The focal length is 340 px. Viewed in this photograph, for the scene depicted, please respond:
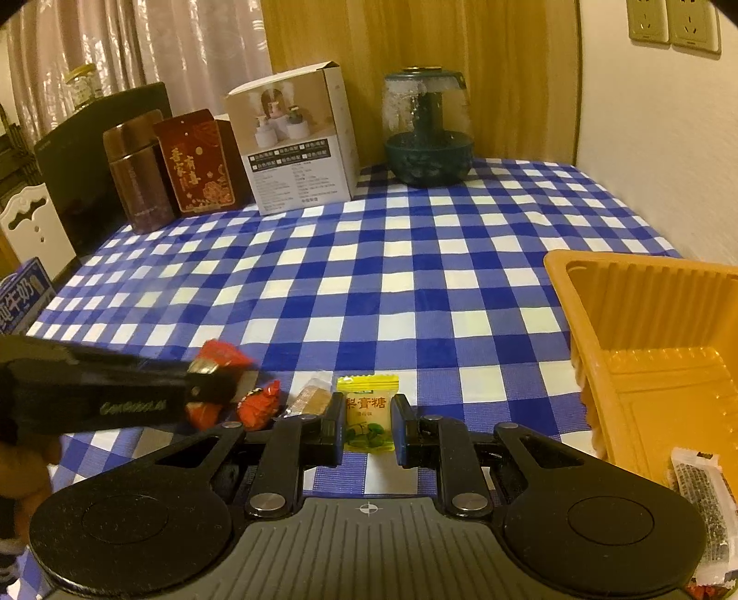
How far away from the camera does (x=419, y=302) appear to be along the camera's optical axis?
0.27 m

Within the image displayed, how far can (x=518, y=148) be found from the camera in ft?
1.62

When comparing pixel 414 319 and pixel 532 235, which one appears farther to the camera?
pixel 532 235

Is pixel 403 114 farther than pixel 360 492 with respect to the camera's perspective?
Yes

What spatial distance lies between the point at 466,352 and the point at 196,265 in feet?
1.03

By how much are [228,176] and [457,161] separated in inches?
12.67

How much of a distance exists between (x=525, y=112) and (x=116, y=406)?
619 mm

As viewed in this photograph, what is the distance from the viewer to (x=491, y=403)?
7.51 inches

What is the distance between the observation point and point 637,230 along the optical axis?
315mm

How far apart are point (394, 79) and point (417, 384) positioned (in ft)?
1.21

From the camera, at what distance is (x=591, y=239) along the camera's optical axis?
12.18 inches

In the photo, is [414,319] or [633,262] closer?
[633,262]

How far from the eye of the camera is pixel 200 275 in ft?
1.15

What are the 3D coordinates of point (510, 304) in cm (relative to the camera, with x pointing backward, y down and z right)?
(-25.2, -1.2, 11.1)

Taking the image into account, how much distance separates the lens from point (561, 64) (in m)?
0.38

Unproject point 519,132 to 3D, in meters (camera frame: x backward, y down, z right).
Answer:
(-0.473, -0.311, 0.254)

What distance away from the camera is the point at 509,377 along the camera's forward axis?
0.20m

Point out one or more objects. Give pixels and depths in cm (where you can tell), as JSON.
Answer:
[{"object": "orange tray", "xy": [646, 285], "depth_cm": 17.3}, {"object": "red packet", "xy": [222, 352], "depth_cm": 21.5}, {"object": "yellow-green candy packet", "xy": [369, 392], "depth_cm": 14.3}, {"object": "clear-wrapped brown candy", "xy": [313, 399]}, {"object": "small red candy", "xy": [261, 406], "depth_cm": 19.0}, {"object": "red box", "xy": [199, 161], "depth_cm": 42.4}]
